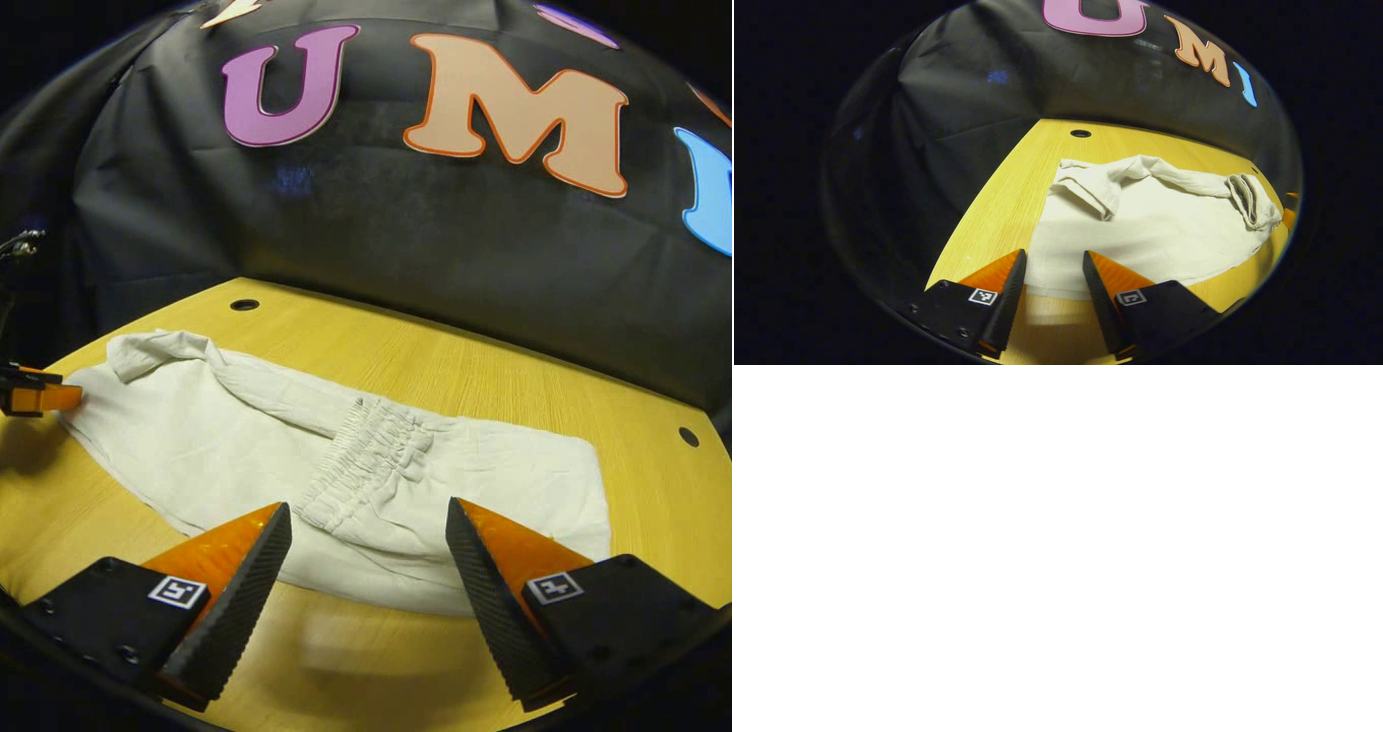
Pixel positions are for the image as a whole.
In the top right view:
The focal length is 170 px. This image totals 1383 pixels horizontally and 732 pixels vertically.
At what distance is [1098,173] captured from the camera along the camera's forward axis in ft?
0.581

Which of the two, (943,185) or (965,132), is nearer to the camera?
(965,132)

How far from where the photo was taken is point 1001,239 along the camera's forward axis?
0.516 feet

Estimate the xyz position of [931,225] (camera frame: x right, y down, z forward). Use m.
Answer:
(-0.504, 0.183, 0.483)

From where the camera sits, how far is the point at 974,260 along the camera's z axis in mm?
134

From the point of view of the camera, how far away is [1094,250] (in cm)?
14.5

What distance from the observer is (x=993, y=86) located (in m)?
0.347

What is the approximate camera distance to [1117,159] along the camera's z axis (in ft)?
0.988

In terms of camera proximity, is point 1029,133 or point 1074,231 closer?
point 1074,231

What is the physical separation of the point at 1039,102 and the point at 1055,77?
0.349ft

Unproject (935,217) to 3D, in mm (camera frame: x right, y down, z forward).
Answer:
(-487, 142, 501)

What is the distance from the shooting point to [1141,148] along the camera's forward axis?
344 mm

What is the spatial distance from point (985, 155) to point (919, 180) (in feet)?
0.907

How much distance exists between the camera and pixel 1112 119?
1.489 ft

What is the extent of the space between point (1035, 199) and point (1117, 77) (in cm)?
43.0

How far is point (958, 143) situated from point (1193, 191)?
625 millimetres

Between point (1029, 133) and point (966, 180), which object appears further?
point (966, 180)

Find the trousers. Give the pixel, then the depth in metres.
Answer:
(1139, 228), 0.161 metres
